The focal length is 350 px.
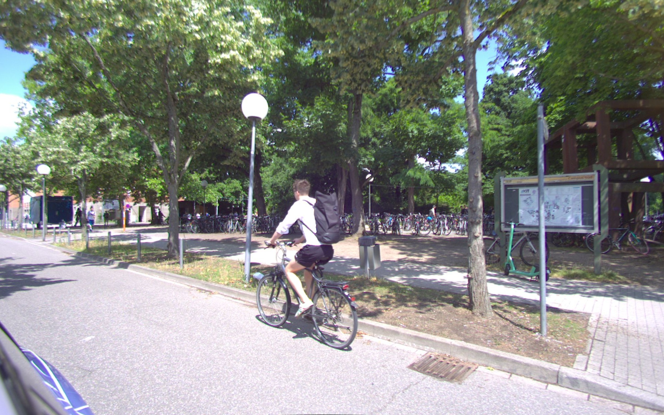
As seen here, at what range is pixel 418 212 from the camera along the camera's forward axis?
127ft

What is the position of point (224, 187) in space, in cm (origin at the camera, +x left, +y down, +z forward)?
(1269, -230, 4289)

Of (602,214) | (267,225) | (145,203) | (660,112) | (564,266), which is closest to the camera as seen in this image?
(602,214)

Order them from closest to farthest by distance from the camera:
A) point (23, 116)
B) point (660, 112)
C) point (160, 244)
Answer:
point (660, 112)
point (160, 244)
point (23, 116)

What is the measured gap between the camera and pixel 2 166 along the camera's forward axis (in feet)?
88.2

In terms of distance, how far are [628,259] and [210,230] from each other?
779 inches

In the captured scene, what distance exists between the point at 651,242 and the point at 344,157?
398 inches

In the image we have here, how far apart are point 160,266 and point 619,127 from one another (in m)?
16.5

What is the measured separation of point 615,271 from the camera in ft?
24.2

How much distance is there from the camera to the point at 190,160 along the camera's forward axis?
43.9 ft

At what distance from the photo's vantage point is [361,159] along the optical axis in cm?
1394

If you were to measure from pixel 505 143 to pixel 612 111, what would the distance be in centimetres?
2663

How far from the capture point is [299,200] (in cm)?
3928

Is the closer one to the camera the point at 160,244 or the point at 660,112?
the point at 660,112

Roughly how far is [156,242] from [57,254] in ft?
13.7

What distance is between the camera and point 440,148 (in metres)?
13.4

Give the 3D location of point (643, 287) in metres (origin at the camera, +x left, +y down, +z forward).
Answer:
(-5.85, 1.45, 6.38)

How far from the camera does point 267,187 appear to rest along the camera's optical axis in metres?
37.0

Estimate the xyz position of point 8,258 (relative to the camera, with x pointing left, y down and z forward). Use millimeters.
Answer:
(11650, 1845, 12640)

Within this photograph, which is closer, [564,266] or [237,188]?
[564,266]

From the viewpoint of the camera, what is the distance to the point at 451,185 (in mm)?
31829

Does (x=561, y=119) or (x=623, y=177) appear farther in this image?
(x=561, y=119)

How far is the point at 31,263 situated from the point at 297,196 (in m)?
28.9
